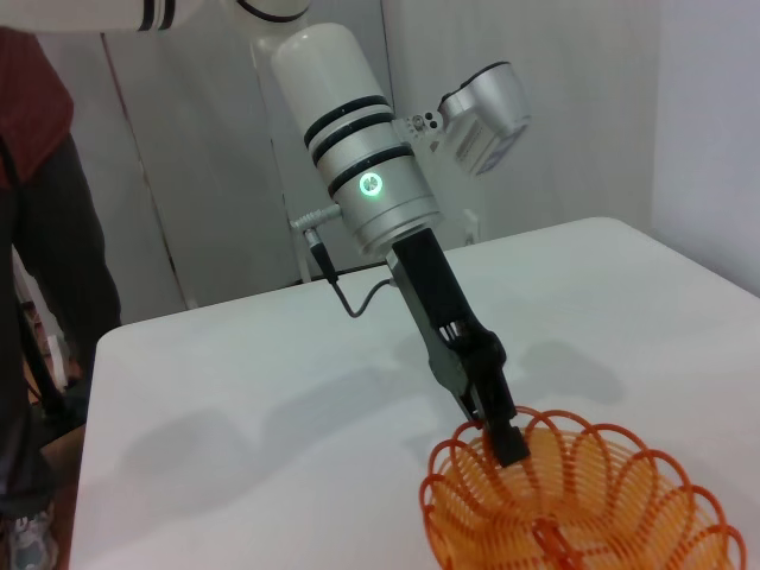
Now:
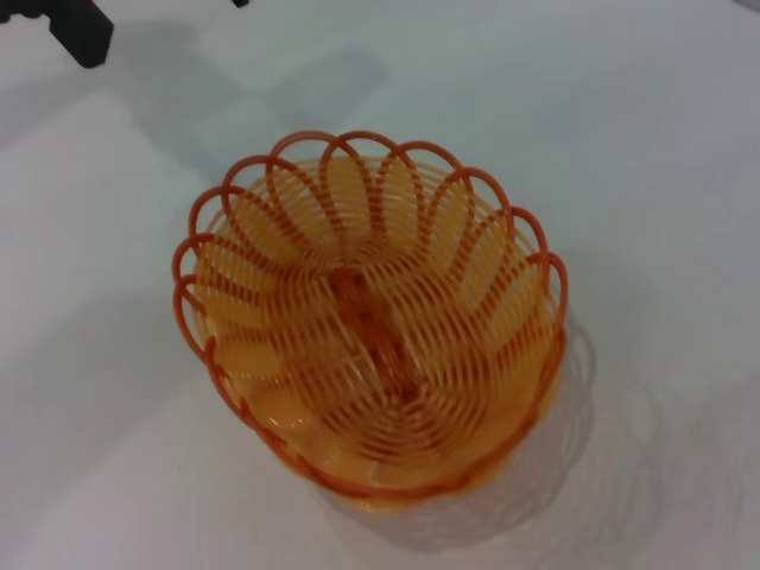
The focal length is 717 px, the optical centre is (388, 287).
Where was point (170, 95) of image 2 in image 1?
[389, 354]
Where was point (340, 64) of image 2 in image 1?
[526, 343]
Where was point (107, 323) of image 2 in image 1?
[341, 538]
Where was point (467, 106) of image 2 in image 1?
[637, 391]
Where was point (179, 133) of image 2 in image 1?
[396, 386]
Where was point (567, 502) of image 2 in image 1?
out of view
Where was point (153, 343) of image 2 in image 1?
[378, 561]
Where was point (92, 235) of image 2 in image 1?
[328, 462]
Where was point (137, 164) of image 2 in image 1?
[363, 408]
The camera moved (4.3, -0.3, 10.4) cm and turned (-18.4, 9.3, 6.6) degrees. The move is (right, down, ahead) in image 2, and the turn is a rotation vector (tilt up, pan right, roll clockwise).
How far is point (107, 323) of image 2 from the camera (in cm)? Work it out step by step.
Match in image 1: (341, 538)
Lens distortion: small
Without the rotation = (341, 538) rotated by (18.4, -9.3, -6.6) degrees = (243, 311)
Parallax in x = 243 − 107 = 136 px
Pixels from centre = 243 − 388 = -145 px
Depth = (focal length × move right − pixels from centre × move ahead) / parallax = (717 × 4.3 − (-145) × 10.4) / 136 = (3083.1 − (-1508)) / 136 = 4591.1 / 136 = 33.8 cm
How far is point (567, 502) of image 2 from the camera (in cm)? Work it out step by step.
Match in image 1: out of view, so can't triangulate
Depth by eye ≈ 26.2 cm
